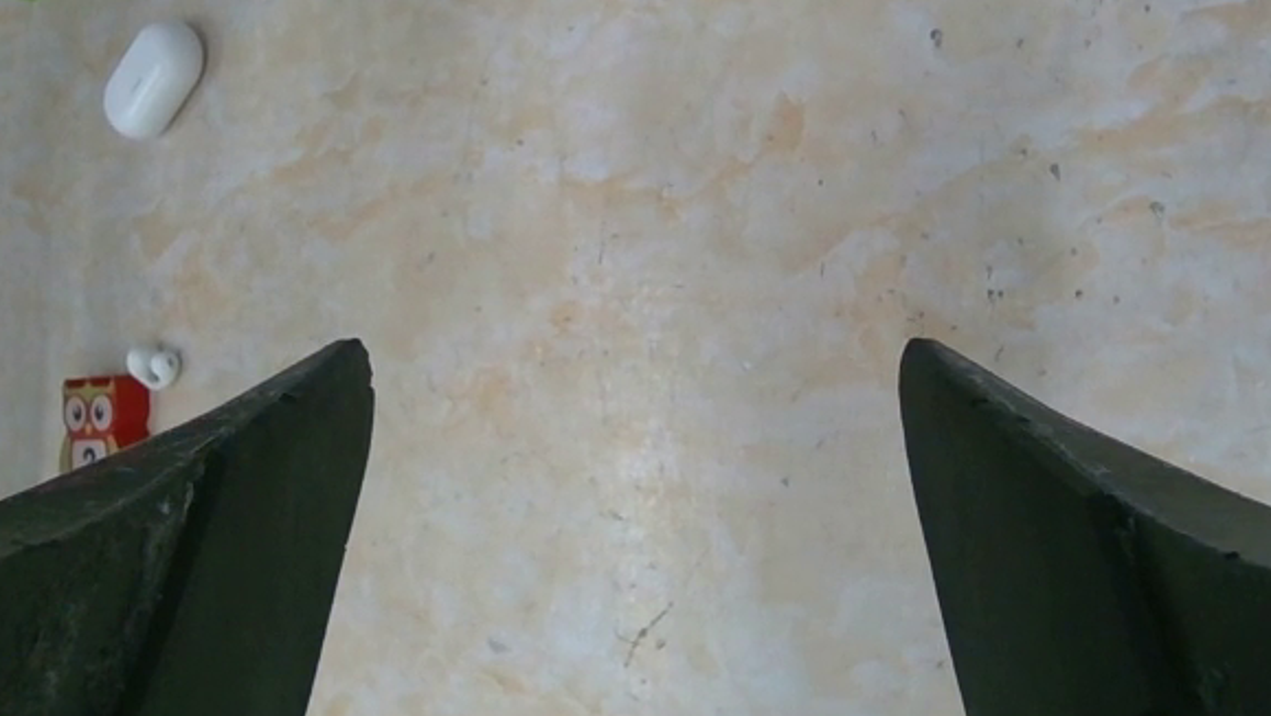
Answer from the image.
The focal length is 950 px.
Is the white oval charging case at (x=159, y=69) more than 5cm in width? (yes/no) no
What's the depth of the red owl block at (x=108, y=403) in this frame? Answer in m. 0.476m from the camera.
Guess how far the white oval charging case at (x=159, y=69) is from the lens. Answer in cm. That's 46.6cm.
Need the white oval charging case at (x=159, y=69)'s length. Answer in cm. Looks like 6.5cm.
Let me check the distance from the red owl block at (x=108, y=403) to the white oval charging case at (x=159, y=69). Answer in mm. 170mm or so.
